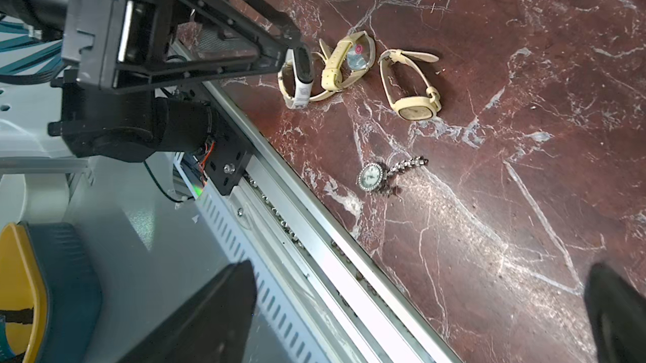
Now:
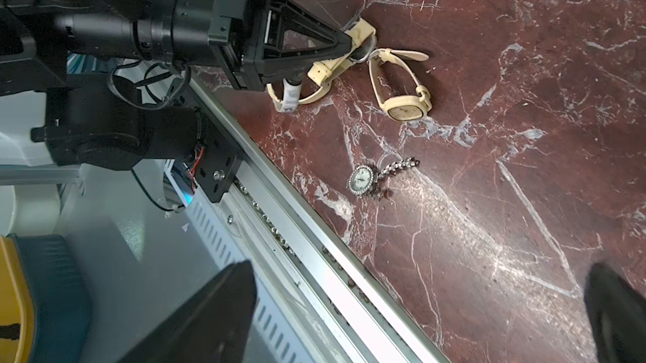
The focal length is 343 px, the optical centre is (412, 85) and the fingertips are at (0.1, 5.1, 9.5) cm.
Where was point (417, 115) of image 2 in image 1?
[427, 115]
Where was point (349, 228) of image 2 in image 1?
[358, 223]
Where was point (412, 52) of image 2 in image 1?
[422, 53]
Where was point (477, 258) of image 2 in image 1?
[483, 255]
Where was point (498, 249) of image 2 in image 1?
[504, 246]
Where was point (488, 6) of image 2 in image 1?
[498, 10]
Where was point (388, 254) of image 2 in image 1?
[396, 249]
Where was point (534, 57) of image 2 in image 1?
[542, 62]
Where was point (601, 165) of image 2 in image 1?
[606, 169]
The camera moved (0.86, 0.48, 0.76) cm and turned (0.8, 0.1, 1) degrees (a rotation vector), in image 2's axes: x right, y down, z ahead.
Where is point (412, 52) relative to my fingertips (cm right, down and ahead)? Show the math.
Match in image 1: (422, 53)
Lens distortion: small
With the camera's turn undone = (422, 53) rotated by (-0.8, -0.1, -1) degrees = (421, 58)
Parallax in x = 421 - 412 = 9 px, too small to triangulate
Estimated depth ≈ 30.3 cm
Right of the camera = (x - centre x) * depth / focal length = (412 - 412) * 30.3 / 343 = 0.0 cm
Down from the camera = (y - centre y) * depth / focal length = (52 - 85) * 30.3 / 343 = -2.9 cm
From the fingertips = (right, down, depth) - fingertips = (0.0, -2.9, 30.3) - (0.1, 5.1, 9.5) = (-0.1, -8.0, 20.8) cm
Would the fingertips close on that exact spot? no
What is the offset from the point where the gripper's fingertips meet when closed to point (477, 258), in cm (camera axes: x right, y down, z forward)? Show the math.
Match in image 1: (483, 255)
Lens distortion: small
With the camera's turn undone = (483, 255) rotated by (-0.8, -0.1, -1) degrees = (486, 260)
Parallax in x = 486 - 477 = 9 px, too small to triangulate
Estimated depth ≈ 25.8 cm
Right of the camera ≈ 4.9 cm
Down from the camera ≈ 12.2 cm
From the fingertips = (right, down, depth) - fingertips = (4.9, 12.2, 25.8) - (0.1, 5.1, 9.5) = (4.8, 7.1, 16.3) cm
Would the fingertips close on that exact spot? no
